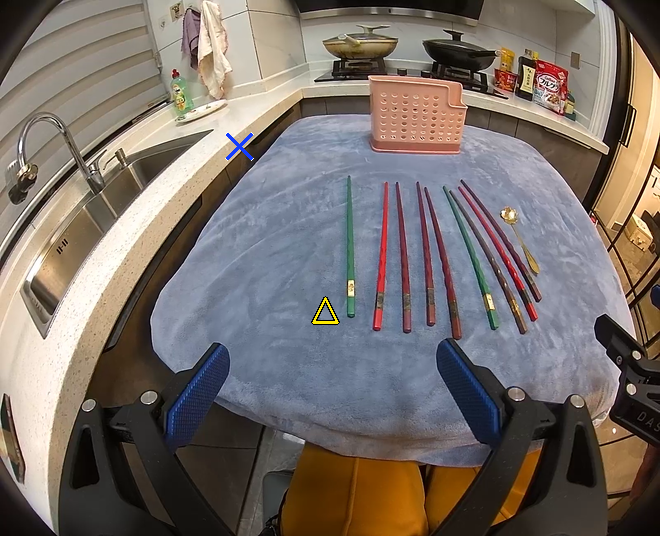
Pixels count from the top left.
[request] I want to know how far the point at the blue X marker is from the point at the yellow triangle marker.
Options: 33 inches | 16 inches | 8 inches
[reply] 16 inches
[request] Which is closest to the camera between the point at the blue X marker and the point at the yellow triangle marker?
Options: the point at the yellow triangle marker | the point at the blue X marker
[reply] the point at the yellow triangle marker
